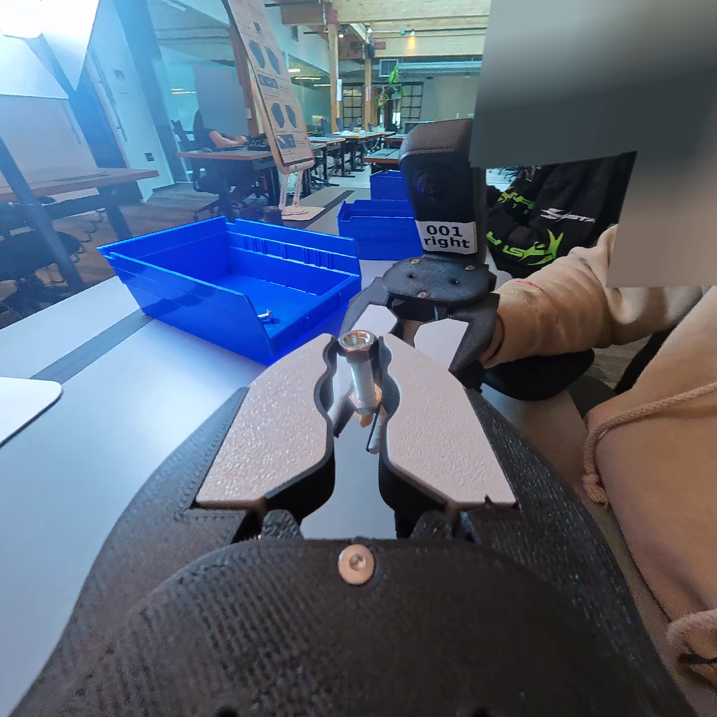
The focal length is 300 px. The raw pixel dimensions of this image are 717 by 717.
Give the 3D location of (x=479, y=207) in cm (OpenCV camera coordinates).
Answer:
(7.3, -9.1, 18.0)

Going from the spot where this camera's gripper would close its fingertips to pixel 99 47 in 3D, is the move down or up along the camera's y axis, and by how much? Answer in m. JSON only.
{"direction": "up", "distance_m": 4.010}

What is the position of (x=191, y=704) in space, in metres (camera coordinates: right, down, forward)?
(-0.020, 0.042, 0.037)

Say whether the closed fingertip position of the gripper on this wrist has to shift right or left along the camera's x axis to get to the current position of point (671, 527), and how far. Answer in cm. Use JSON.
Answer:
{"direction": "right", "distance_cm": 19.1}

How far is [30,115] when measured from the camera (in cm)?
308.5

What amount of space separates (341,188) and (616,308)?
162.3cm

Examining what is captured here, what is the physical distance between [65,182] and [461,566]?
217.1 cm

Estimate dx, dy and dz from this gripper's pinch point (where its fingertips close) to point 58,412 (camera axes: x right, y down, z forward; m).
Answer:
(-0.310, 0.064, 0.166)

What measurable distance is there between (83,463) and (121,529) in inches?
11.38

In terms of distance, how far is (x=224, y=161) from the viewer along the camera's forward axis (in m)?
2.887

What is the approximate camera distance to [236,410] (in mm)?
86

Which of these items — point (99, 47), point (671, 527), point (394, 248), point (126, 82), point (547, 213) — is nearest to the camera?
point (671, 527)

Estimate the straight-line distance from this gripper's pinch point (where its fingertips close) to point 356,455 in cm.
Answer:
16.0

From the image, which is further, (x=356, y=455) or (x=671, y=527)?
(x=356, y=455)

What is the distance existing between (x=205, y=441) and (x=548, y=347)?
0.334 metres

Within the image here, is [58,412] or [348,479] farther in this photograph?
[58,412]

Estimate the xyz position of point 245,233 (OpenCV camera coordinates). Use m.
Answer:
(-0.204, -0.224, 0.541)

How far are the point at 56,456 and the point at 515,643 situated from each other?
14.68 inches

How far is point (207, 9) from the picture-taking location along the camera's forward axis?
4.541 metres

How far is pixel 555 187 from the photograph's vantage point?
2.604ft

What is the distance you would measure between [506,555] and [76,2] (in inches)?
27.04

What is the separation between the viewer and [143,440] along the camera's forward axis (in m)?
0.283

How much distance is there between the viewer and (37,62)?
43.4 centimetres

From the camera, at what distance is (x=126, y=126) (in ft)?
14.177

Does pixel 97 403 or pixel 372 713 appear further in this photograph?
pixel 97 403

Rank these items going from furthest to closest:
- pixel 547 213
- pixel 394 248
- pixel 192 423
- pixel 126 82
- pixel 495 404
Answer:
pixel 126 82 → pixel 547 213 → pixel 394 248 → pixel 495 404 → pixel 192 423

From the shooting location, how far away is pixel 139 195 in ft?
5.910
